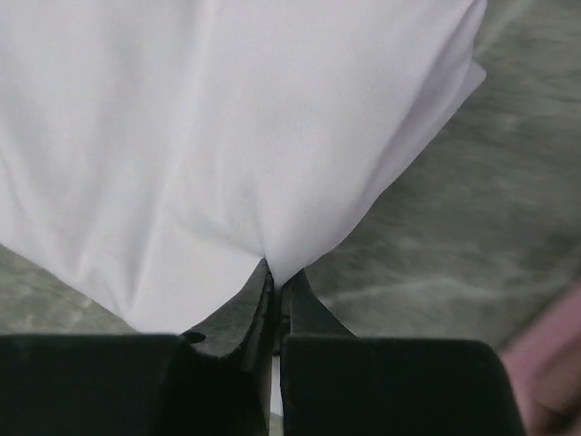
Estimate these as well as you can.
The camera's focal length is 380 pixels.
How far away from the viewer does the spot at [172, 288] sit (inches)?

roughly 7.4 in

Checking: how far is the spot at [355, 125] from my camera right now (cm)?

roughly 14.8 cm

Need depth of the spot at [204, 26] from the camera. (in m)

roughly 0.164 m

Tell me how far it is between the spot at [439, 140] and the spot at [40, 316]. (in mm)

roughly 279 mm

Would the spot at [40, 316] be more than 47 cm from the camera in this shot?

no

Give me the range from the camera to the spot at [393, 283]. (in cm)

roughly 21.8 cm

